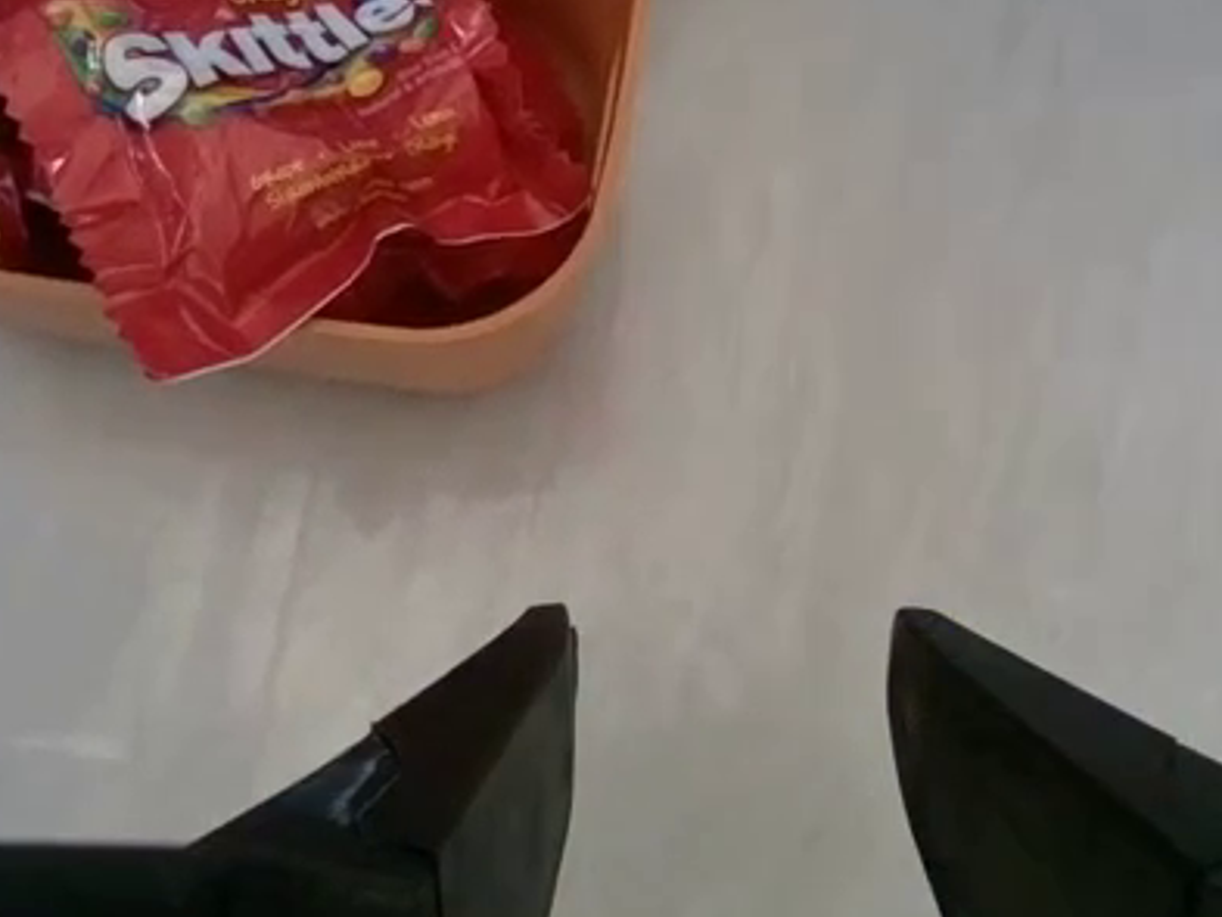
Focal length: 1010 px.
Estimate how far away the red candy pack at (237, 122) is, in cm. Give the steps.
Real size ≈ 7.1 cm
Endpoints: (55, 198), (488, 18)
Size in the image = sqrt((488 - 55)^2 + (198 - 18)^2) = 469 px
Distance from the camera = focal length * real size / size in the image = 1010 * 7.1 / 469 = 15.3 cm
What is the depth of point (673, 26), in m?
0.235
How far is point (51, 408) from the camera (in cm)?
21.1
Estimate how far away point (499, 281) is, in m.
0.173
